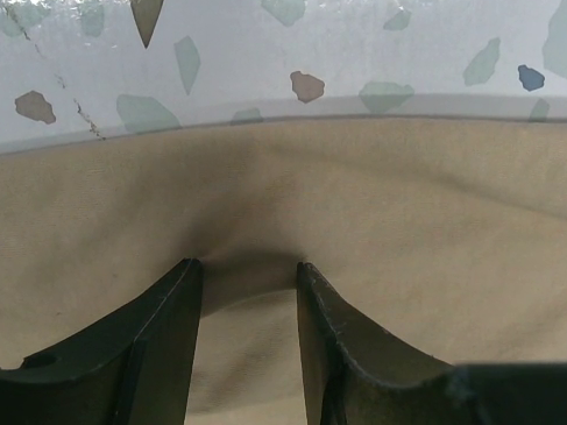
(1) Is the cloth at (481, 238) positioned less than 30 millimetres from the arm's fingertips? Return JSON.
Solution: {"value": false}
